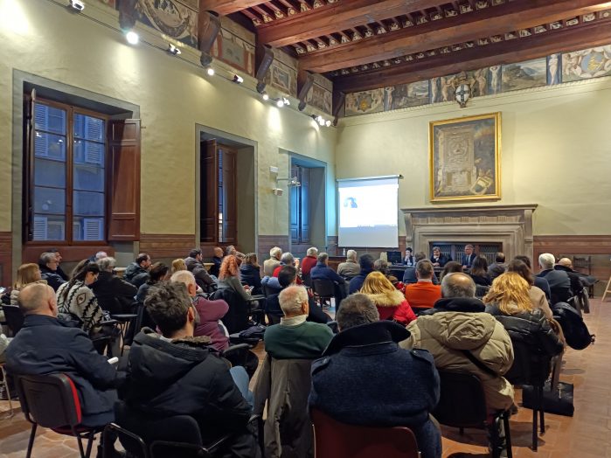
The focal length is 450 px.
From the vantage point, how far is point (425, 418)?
5.65 ft

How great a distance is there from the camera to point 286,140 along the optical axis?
11.2m

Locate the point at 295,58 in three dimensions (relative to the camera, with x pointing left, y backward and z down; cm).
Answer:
(25, -1145, -433)

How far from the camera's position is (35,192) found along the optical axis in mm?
6523

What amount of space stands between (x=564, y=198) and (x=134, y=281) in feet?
31.4

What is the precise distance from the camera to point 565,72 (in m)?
10.4

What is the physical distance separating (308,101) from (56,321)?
10.4 metres

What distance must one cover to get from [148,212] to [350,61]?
6.27 m

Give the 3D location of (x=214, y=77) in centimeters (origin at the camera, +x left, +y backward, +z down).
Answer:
(183, -906, -306)

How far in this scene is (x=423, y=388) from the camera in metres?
1.72

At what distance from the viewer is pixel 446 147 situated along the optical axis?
1174 cm

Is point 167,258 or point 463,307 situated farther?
point 167,258

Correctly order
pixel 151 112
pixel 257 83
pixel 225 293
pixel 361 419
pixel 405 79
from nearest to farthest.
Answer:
pixel 361 419
pixel 225 293
pixel 151 112
pixel 257 83
pixel 405 79

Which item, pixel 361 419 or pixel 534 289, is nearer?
pixel 361 419

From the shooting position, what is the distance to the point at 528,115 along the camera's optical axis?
35.3 feet

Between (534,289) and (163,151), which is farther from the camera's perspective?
(163,151)

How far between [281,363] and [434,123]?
35.2ft

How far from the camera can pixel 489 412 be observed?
7.94 ft

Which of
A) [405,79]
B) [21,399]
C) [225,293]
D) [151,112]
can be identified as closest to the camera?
[21,399]

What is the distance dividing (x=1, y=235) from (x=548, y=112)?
11.1 metres

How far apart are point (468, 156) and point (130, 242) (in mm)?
8362

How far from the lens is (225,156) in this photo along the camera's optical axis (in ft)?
33.1

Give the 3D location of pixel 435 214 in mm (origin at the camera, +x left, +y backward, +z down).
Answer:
(-3390, -11692, -375)
